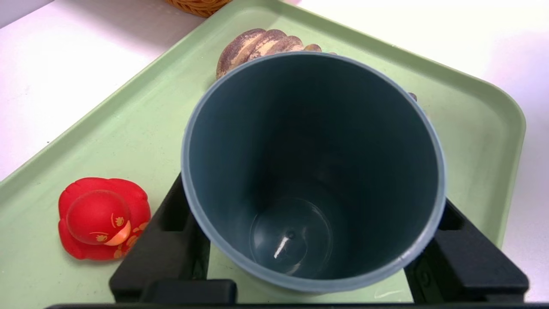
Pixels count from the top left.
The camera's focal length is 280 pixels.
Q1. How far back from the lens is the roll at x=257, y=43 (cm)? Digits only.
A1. 18.8

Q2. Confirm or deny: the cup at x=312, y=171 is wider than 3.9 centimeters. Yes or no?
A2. yes

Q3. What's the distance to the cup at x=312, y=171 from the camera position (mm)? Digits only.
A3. 149

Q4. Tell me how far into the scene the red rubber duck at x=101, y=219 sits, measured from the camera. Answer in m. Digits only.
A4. 0.128

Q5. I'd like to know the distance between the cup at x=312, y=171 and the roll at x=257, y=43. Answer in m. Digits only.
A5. 0.099

